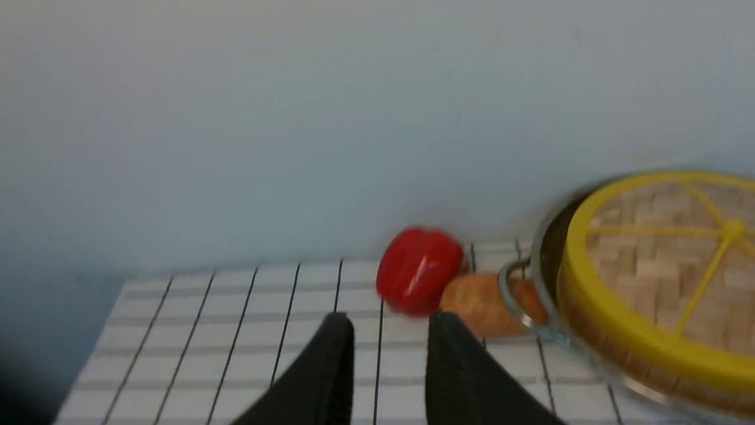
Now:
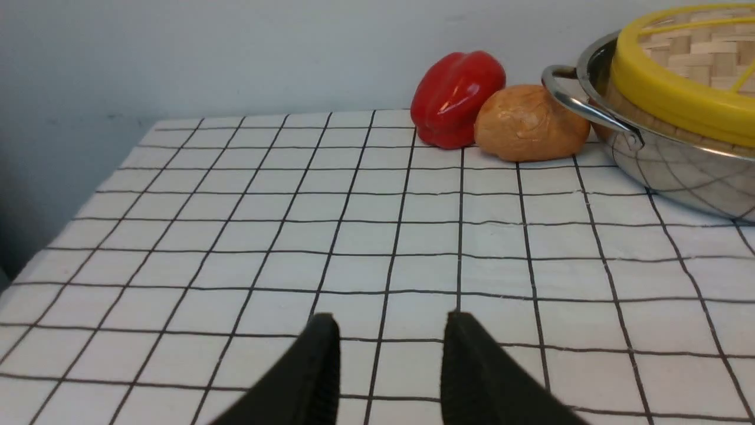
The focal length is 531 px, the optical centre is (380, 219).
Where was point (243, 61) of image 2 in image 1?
[206, 231]
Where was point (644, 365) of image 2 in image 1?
out of view
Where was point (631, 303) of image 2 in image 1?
out of view
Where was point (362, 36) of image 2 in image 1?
[322, 205]
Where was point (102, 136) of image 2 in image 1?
[74, 298]
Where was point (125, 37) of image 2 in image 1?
[84, 223]
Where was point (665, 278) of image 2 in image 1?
out of view
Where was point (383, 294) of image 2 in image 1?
out of view
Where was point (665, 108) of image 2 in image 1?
[614, 334]
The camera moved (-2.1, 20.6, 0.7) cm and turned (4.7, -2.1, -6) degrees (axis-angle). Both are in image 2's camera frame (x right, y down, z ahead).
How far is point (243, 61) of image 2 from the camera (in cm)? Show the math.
Match in image 1: (206, 231)
Lens distortion: small
Corrected for the turn = (206, 231) rotated by (-4.7, 2.1, 6) degrees = (224, 257)
Parallax in y = 257 - 61 = 196 px
Pixels from centre = 257 - 219 = 38 px
Depth = (focal length * move down - pixels from centre * move ahead) / parallax = (531 * 20.6 - 38 * 0.7) / 196 = (10938.6 - 26.6) / 196 = 10912 / 196 = 55.7 cm
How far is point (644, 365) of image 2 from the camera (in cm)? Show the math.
Match in image 1: out of view, so can't triangulate
Depth ≈ 28.7 cm
